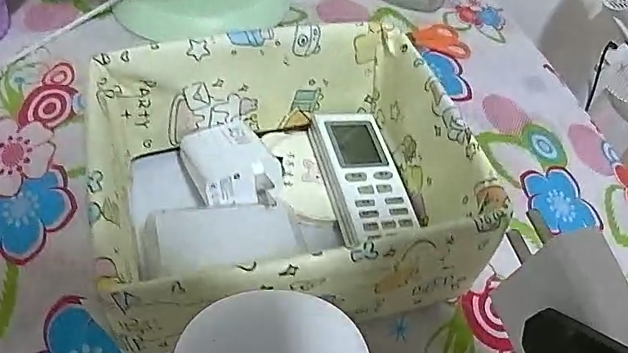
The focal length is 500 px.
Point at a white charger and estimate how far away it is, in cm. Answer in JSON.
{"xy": [224, 166], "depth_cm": 28.7}
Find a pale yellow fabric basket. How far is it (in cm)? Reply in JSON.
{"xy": [416, 272], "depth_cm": 23.6}
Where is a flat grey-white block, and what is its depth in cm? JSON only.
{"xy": [571, 292], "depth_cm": 12.1}
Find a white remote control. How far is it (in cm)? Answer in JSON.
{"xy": [367, 178], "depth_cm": 30.4}
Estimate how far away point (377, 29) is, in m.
0.292
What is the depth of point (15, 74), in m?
0.380
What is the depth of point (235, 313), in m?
0.110
